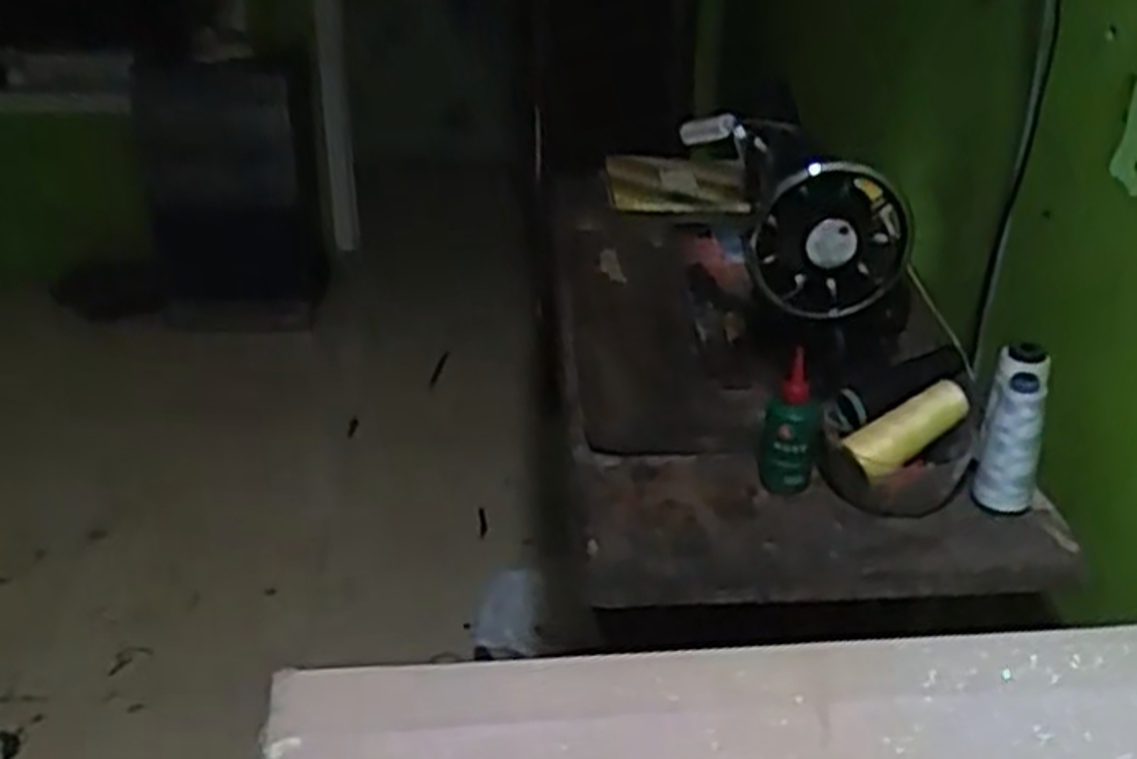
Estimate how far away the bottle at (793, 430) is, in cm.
93.5
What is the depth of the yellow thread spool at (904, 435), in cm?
94.0
